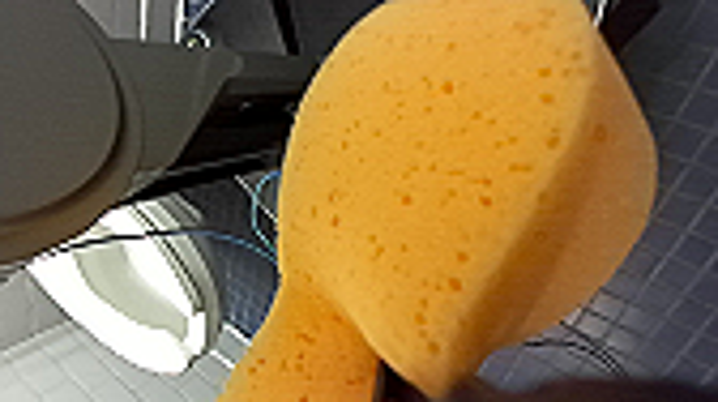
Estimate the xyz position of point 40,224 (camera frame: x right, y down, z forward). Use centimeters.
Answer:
(-11.2, 0.7, 13.4)

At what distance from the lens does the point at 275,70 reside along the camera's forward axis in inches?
11.55

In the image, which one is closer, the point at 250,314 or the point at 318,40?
the point at 318,40

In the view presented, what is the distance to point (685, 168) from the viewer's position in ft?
1.960

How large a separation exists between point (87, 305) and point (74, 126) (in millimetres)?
895

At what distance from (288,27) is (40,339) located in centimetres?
117.1

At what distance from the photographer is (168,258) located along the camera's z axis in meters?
0.652

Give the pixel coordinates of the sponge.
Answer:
(459, 194)

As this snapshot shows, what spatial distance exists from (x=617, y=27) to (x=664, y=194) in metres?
0.377

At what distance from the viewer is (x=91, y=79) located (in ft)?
0.504

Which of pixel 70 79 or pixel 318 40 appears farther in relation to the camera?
pixel 318 40

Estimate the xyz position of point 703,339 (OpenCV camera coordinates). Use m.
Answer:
(0.619, 0.237, 0.646)

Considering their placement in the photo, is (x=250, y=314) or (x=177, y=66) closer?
(x=177, y=66)

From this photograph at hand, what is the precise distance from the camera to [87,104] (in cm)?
15.0

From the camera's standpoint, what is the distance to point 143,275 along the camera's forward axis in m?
0.878

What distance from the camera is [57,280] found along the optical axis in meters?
0.839

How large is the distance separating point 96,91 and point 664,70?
750mm

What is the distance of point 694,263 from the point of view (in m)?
0.625
